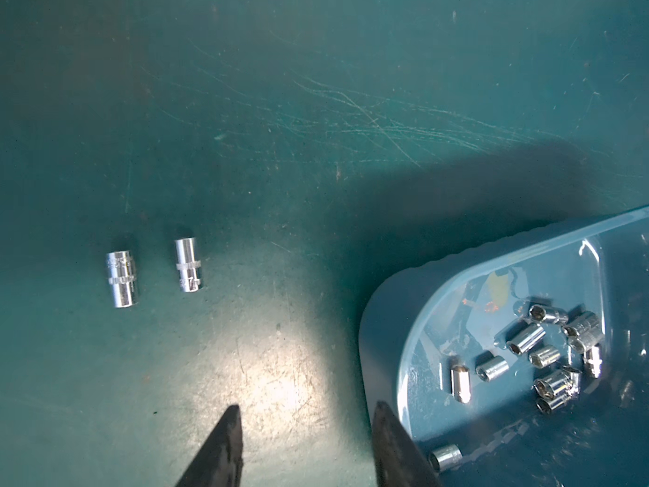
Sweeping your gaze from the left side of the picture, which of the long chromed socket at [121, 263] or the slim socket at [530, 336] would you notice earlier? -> the long chromed socket
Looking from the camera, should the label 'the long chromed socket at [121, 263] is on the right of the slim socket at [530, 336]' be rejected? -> yes
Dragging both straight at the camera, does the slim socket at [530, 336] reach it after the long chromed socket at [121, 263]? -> yes
